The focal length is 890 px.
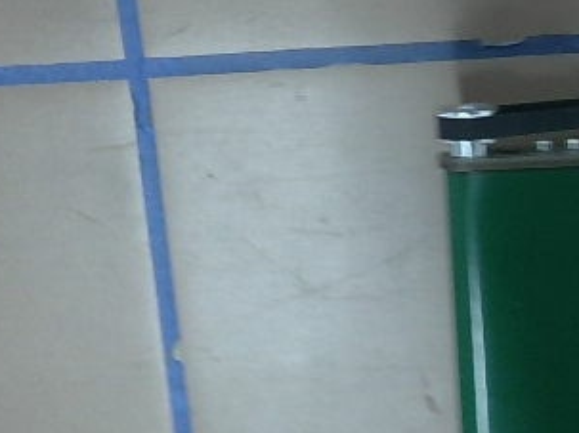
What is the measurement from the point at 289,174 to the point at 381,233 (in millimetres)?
57

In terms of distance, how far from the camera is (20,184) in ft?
1.585

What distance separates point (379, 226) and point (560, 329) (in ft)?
0.377

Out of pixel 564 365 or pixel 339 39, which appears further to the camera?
pixel 339 39

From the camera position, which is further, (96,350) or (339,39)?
(96,350)

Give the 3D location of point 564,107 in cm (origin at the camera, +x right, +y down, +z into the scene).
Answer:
(12.4, -4.9, 38.8)

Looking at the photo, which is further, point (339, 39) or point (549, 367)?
point (339, 39)

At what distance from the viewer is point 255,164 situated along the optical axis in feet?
1.527

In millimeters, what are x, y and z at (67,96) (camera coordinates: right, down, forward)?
(-112, -62, 467)

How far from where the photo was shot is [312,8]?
0.438 meters

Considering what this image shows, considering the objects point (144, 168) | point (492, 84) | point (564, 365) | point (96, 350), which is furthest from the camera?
point (96, 350)

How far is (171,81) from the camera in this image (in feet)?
1.502

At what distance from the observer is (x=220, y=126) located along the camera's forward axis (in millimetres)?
462

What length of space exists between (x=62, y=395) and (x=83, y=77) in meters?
0.178

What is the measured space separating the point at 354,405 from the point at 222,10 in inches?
8.88

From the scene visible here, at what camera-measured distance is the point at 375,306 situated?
1.575 ft

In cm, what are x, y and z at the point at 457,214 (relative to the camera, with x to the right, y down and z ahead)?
(7.4, -0.1, 38.8)

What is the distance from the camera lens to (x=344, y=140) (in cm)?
45.6

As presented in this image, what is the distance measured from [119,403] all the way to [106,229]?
100 mm

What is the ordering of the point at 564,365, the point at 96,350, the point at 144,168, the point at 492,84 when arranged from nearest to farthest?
the point at 564,365 → the point at 492,84 → the point at 144,168 → the point at 96,350

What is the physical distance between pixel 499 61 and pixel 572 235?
104 mm

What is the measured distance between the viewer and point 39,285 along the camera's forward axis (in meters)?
0.498

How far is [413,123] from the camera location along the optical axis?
44.9 centimetres
